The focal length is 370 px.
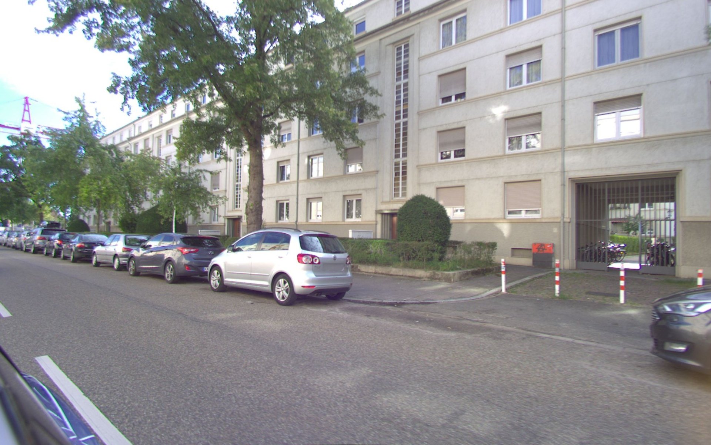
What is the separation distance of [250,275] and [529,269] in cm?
1208

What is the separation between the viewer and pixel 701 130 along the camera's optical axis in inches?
513

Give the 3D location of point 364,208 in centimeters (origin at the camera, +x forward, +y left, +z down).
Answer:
(2300, -89, -76)

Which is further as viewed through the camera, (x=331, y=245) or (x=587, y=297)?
(x=587, y=297)

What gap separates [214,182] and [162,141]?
13.7 meters

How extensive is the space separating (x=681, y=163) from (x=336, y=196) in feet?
56.2

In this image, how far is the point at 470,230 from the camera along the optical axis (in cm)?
1844

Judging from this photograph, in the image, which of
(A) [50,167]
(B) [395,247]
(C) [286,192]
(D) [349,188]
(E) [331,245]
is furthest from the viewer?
(A) [50,167]

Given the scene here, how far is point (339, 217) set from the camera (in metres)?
24.3

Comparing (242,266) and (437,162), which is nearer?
(242,266)

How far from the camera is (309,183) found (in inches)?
1040

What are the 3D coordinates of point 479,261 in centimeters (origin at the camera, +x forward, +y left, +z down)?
(1353, -474, 143)

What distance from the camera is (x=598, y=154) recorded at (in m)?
15.1

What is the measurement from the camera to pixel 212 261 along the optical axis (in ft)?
30.3

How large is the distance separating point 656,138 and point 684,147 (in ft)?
2.98

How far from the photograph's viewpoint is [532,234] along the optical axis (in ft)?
54.3

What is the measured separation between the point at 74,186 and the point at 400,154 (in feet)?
91.4

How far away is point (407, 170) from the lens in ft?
70.1

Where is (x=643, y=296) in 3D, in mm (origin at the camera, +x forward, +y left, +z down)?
(9430, -7499, 1872)

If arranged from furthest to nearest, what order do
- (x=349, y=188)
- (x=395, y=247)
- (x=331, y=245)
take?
(x=349, y=188) > (x=395, y=247) > (x=331, y=245)

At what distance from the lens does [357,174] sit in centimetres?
2344

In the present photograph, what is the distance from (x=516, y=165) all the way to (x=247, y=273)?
13.8 m

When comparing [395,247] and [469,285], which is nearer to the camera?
[469,285]
